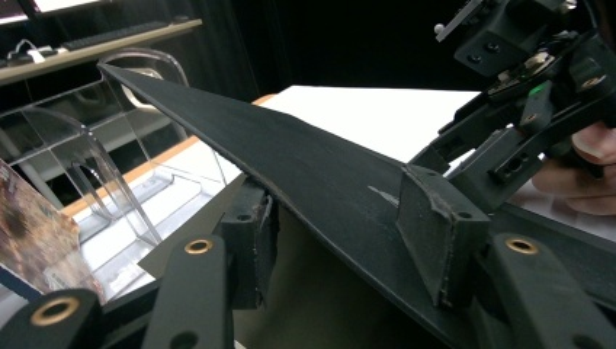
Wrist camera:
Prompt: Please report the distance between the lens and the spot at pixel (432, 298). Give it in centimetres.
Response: Depth: 7.8 cm.

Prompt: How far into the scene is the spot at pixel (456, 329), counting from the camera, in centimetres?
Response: 6.9 cm, roughly.

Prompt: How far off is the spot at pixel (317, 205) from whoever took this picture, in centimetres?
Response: It's about 10.1 cm away.

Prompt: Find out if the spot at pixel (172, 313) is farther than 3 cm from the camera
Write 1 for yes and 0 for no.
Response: 1

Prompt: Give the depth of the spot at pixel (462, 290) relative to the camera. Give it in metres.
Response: Close to 0.074 m.

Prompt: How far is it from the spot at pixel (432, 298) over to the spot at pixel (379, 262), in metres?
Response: Around 0.016 m.

